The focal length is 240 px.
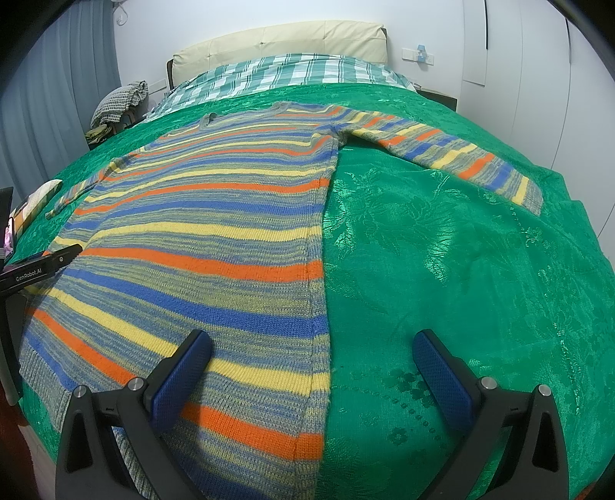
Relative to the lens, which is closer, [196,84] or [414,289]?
[414,289]

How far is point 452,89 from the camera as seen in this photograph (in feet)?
4.253

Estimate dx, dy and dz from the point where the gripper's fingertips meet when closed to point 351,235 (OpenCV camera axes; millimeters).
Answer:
(24, -53, 11)

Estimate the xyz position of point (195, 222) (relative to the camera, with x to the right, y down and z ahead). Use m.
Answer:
(-0.083, -0.029, 0.156)

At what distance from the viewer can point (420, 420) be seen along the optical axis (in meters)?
0.072

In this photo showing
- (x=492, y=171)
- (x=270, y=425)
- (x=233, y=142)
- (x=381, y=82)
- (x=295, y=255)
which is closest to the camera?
(x=270, y=425)

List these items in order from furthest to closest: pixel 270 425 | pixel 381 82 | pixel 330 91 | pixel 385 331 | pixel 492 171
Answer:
pixel 381 82
pixel 330 91
pixel 492 171
pixel 385 331
pixel 270 425

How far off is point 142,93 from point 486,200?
8.789ft

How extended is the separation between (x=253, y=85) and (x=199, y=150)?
3.693 ft

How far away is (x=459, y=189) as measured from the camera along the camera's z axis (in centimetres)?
17.0

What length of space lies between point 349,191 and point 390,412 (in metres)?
0.149

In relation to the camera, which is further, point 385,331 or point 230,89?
point 230,89

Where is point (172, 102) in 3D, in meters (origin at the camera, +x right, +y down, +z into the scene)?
(-0.954, -1.104, 1.145)

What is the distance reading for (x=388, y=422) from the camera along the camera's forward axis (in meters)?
0.074

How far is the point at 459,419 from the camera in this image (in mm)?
54

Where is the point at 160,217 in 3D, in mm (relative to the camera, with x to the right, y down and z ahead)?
(-124, -37, 166)

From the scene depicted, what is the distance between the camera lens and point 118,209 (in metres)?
0.194

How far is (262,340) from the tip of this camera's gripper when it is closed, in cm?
3.6

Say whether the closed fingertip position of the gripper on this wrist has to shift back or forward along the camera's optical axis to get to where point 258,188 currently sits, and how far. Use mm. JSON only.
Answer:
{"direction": "forward", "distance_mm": 52}

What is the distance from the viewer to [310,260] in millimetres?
127

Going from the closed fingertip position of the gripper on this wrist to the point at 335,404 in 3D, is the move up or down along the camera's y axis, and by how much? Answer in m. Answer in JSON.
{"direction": "down", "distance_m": 0.021}

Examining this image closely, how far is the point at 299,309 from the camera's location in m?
0.109

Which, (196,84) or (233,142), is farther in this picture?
(196,84)

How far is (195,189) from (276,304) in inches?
5.81

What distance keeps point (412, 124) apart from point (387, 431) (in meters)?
0.363

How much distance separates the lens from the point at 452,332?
9.5cm

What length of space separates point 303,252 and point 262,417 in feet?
0.284
